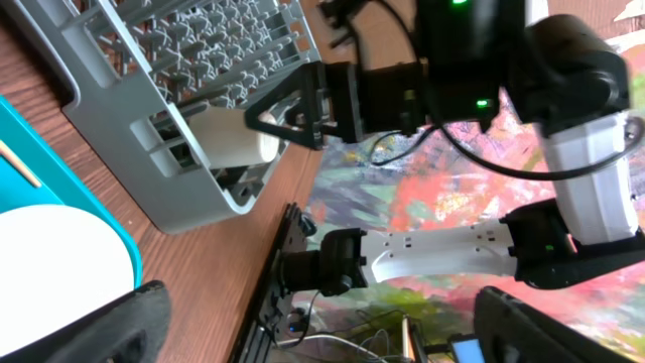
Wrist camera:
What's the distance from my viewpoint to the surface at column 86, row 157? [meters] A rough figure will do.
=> 0.31 m.
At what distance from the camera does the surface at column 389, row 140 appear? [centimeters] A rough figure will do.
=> The depth is 101 cm.
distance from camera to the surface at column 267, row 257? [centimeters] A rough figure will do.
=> Maybe 55 cm.
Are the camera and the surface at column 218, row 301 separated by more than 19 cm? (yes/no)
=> Yes.
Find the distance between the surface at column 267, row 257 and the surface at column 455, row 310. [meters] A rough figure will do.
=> About 1.08 m, straight-line.
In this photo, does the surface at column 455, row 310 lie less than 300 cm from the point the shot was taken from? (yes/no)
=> Yes.
